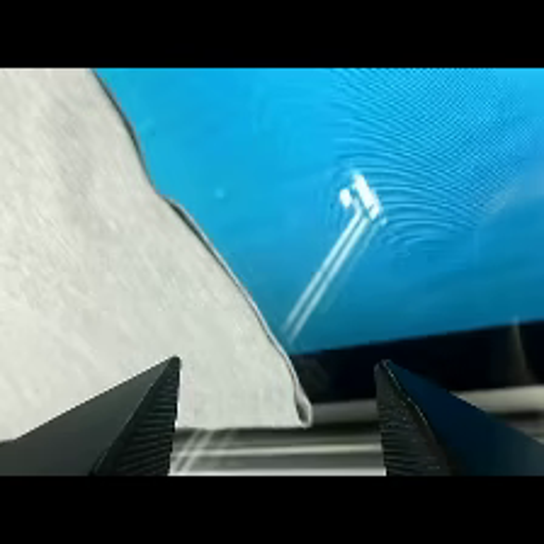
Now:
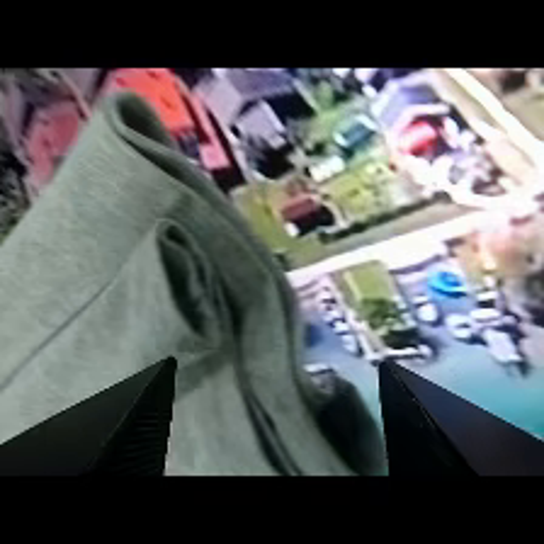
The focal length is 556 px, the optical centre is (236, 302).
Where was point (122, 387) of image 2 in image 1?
on the gripper
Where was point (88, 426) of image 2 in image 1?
on the gripper
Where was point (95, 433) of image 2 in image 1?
on the gripper
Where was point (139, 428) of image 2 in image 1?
on the gripper
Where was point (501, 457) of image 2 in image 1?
on the gripper
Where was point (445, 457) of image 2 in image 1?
on the gripper
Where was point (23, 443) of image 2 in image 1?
on the gripper
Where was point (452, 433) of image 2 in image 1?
on the gripper
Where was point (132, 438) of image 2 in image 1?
on the gripper
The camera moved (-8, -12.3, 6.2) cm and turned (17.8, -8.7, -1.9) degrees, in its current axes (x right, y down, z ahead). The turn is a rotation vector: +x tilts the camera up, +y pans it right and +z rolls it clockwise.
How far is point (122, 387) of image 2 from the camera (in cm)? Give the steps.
In image 1: it moves with the camera, so can't triangulate
Depth ≈ 14.9 cm
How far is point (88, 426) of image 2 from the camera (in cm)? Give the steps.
In image 1: it moves with the camera, so can't triangulate
Depth ≈ 12.5 cm
